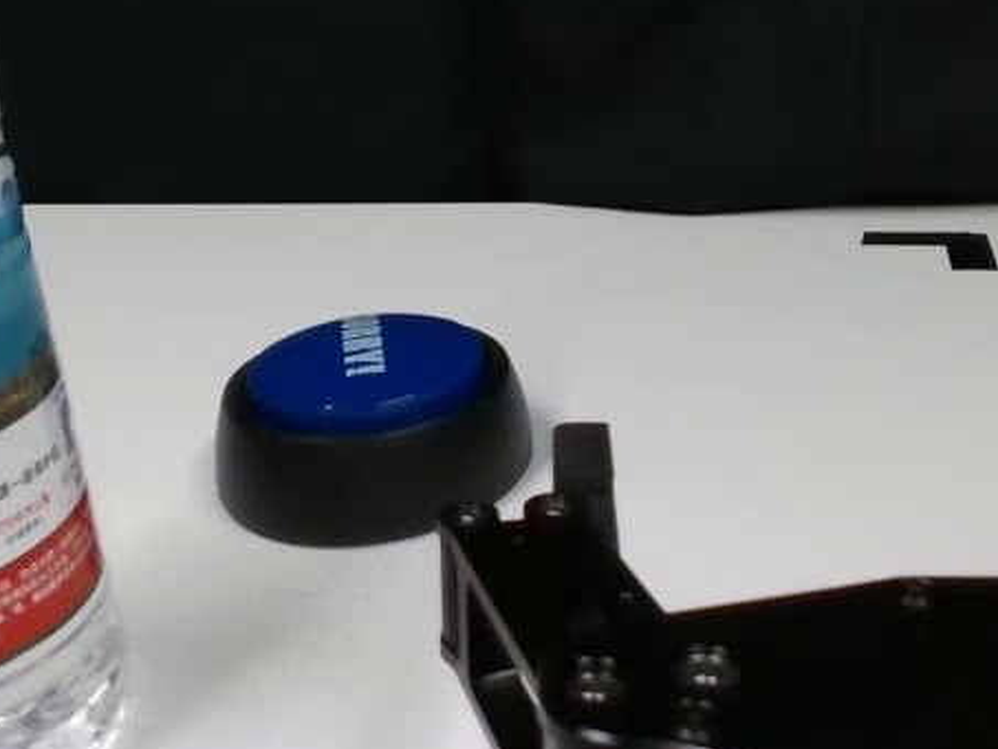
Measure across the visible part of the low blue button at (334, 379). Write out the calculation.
True span ≈ 6.2 cm
Edges: (248, 392), (483, 358)
Span in the image = sqrt((483 - 248)^2 + (392 - 358)^2) = 237 px
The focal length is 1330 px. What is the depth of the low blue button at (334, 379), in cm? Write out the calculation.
Depth = focal length * true span / span in the image = 1330 * 6.2 / 237 = 34.8 cm
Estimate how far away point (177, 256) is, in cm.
56.4
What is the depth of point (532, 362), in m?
0.437
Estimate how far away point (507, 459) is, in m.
0.354
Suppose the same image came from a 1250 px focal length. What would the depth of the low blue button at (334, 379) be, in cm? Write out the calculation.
Depth = focal length * true span / span in the image = 1250 * 6.2 / 237 = 32.7 cm
